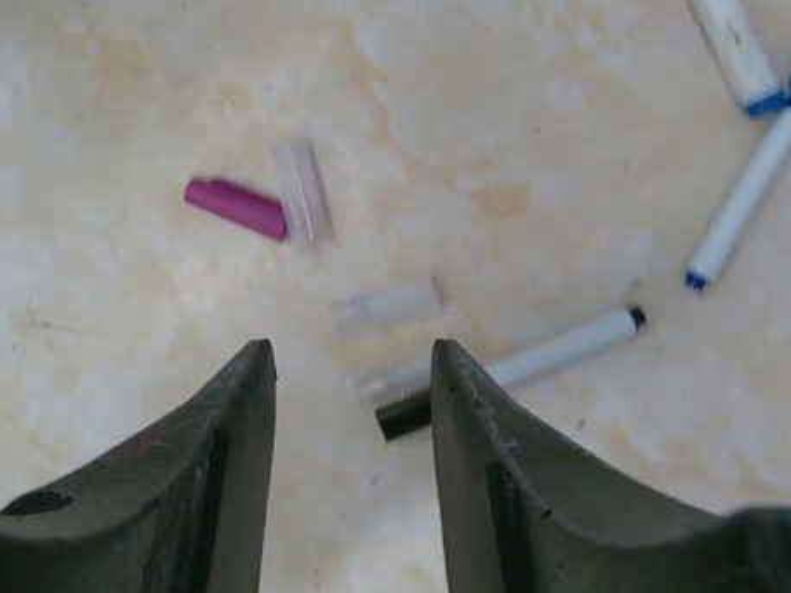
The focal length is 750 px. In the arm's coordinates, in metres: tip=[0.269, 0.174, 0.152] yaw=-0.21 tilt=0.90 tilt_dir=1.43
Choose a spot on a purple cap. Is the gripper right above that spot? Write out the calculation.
Purple cap: at (212, 195)
Going straight down, the gripper lands at: (390, 317)
Gap right in the image ≈ -0.067 m
Gap up in the image ≈ 0.045 m
Image right, in the arm's axes = (cos(yaw), sin(yaw)) = (cos(-0.21), sin(-0.21)) = (0.978, -0.208)
Image up, in the arm's axes = (-sin(yaw), cos(yaw)) = (0.208, 0.978)
Move = gap right · image right + gap up · image up = -0.067 · (0.978, -0.208) + 0.045 · (0.208, 0.978) = (-0.056, 0.058) m
New position = tip + move = (0.269, 0.174) + (-0.056, 0.058) = (0.213, 0.232) m
Distance to move = √((-0.056)² + 0.058²) = 0.081 m
Lined up (within 0.02 m)? 0.081 ≥ 0.02, so no
